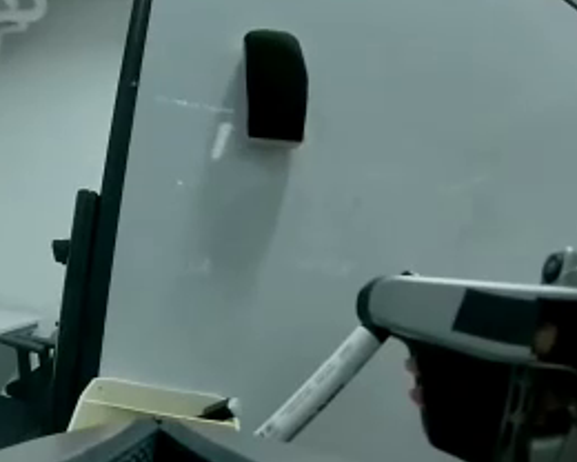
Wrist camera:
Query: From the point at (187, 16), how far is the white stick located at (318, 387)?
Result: About 0.36 metres.
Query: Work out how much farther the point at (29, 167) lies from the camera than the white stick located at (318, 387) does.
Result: About 1.41 metres.
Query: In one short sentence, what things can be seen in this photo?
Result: A whiteboard with a dark eraser on it, a cream tray, a white stick-like object, and part of a grey and black device.
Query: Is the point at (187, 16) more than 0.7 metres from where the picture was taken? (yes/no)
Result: No.
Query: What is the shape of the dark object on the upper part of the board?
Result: A rounded rectangle, taller than wide
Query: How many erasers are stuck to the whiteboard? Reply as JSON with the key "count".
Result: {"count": 1}
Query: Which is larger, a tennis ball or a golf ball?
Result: A tennis ball
